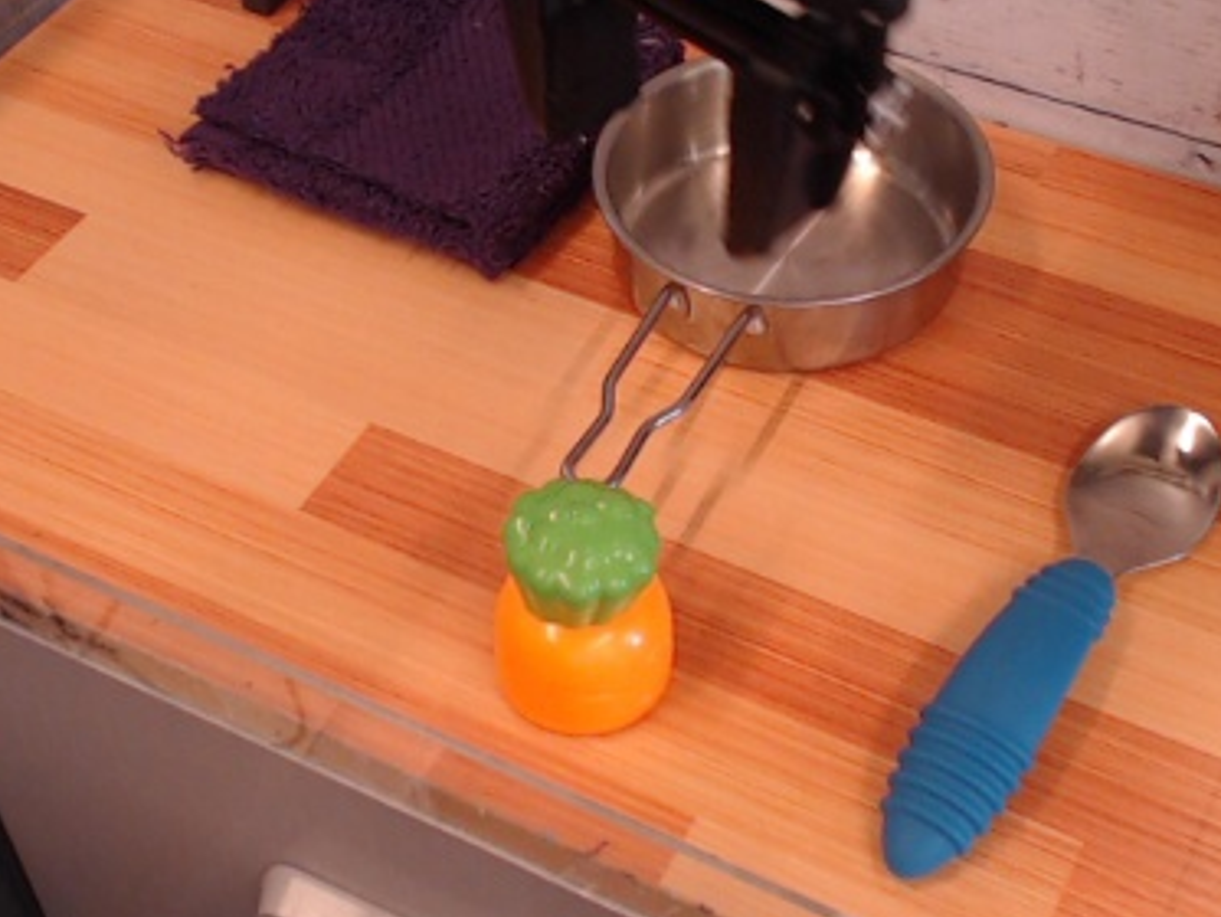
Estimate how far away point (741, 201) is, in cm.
38.7
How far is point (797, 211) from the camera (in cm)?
40.0
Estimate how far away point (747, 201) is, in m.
0.385
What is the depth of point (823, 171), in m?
0.400
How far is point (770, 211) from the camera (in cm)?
38.3
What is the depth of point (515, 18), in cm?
40.9
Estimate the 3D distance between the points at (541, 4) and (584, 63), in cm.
2.4
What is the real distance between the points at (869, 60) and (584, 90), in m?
0.089
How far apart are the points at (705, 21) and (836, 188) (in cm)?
4.5
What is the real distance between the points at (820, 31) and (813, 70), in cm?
0.7
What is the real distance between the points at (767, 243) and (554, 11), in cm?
6.6
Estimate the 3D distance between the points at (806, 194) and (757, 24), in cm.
4.2
